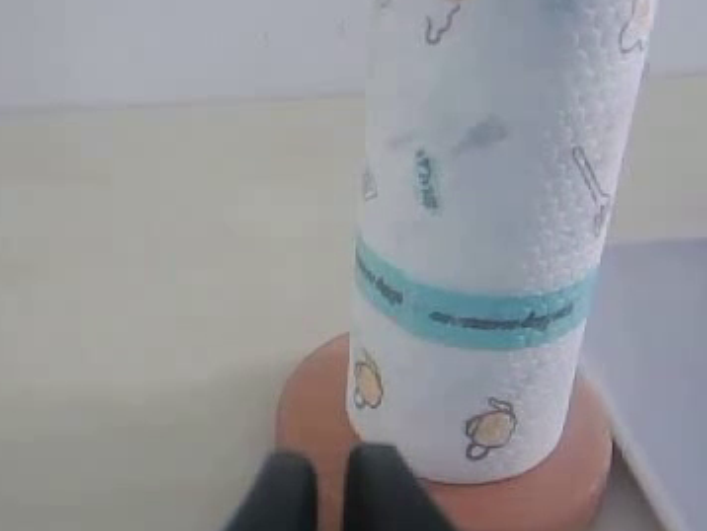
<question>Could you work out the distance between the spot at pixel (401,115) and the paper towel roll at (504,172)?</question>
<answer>3.1 cm</answer>
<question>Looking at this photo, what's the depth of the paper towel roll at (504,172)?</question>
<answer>26.1 cm</answer>
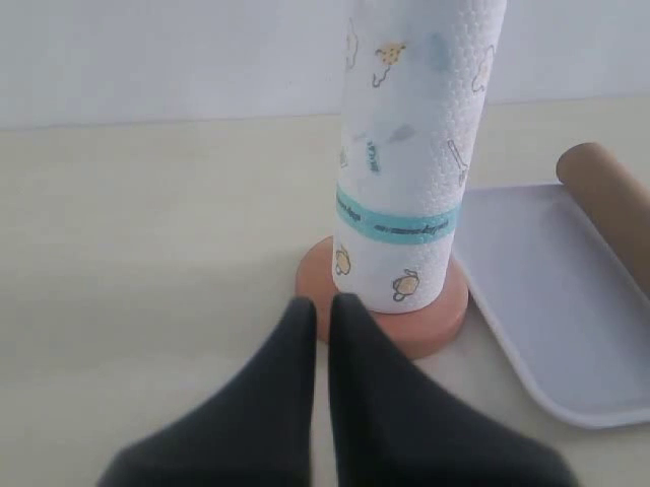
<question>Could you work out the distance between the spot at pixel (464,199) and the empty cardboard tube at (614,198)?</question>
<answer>13.6 cm</answer>
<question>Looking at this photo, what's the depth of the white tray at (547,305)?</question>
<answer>38.6 cm</answer>
